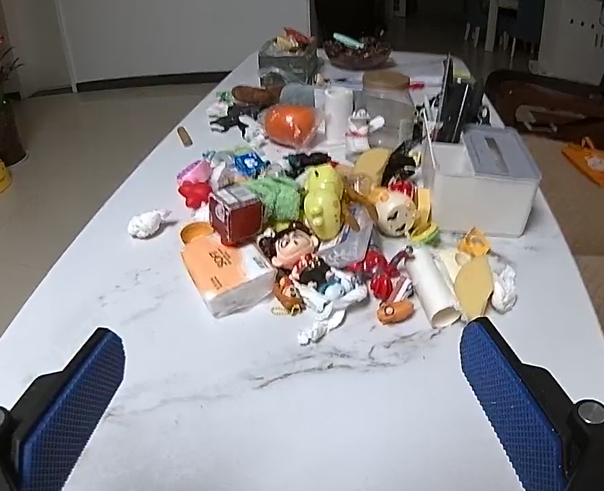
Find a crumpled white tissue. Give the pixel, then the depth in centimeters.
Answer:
(146,222), 61.1 centimeters

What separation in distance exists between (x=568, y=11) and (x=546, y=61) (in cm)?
54.3

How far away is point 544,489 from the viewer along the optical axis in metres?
0.069

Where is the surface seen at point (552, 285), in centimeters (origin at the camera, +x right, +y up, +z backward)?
(35.0, -6.3, -50.8)

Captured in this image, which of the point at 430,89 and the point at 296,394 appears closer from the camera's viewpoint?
the point at 296,394

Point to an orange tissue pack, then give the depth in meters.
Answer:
(224, 275), 0.502 meters

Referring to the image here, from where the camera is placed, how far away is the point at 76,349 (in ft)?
1.498

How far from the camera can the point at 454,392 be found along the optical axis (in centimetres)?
40.6

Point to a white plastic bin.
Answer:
(485, 183)

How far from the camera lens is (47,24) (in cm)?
309.1

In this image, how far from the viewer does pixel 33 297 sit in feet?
1.704

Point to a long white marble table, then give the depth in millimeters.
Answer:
(288, 421), 394 millimeters

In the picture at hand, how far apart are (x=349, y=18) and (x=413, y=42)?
160.9cm

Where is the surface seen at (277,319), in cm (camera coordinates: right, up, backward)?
(-2.9, -8.9, -49.7)

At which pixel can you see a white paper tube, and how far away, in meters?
[432,288], 0.472 meters

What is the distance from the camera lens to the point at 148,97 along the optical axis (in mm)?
3245

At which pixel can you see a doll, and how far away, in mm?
(288, 251), 520 mm

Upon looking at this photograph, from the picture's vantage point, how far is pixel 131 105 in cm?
310.4

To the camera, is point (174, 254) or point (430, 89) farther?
point (430, 89)

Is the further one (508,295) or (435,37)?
(435,37)

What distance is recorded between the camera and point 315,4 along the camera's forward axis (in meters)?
3.052

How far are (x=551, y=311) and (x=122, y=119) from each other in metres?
3.134

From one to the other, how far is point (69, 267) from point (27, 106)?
4.024 metres
